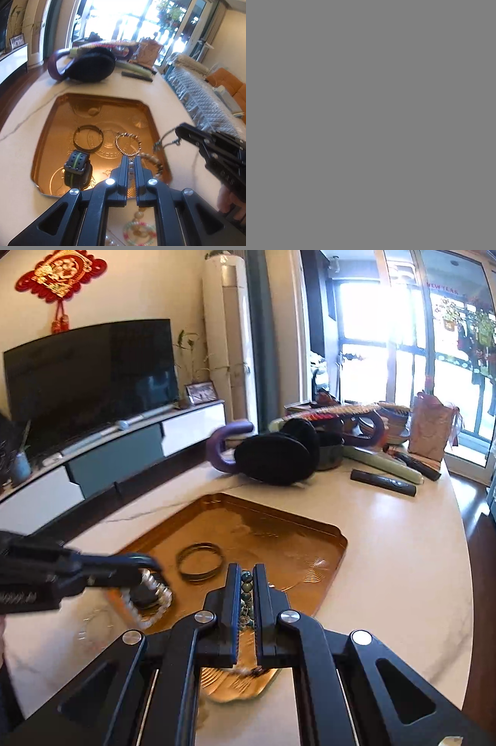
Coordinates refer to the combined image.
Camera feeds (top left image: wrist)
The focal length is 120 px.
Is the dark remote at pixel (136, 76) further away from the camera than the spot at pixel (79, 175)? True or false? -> True.
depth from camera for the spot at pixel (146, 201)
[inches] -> 2.5 inches.
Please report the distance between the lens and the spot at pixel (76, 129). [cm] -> 23.2 centimetres.
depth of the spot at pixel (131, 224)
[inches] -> 5.0 inches.
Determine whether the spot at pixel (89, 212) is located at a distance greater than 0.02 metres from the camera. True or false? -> True.
